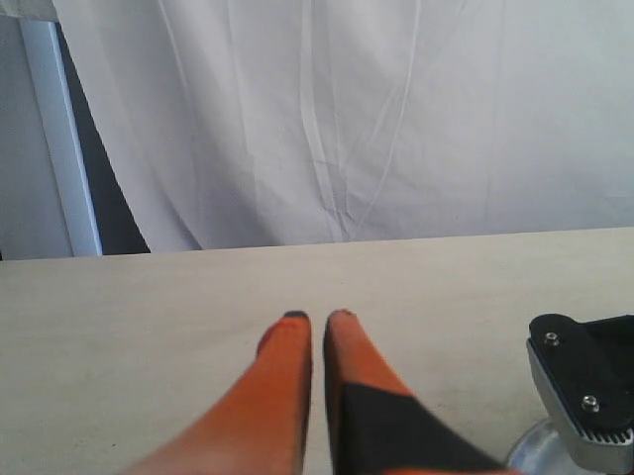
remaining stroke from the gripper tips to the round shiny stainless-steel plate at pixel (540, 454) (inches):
6.2
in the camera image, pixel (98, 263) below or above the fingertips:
above
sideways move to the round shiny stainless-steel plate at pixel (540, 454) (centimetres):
right: 15.2
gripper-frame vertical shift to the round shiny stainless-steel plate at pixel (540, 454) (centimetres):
down: 19.9
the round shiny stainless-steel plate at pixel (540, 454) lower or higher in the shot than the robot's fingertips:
lower
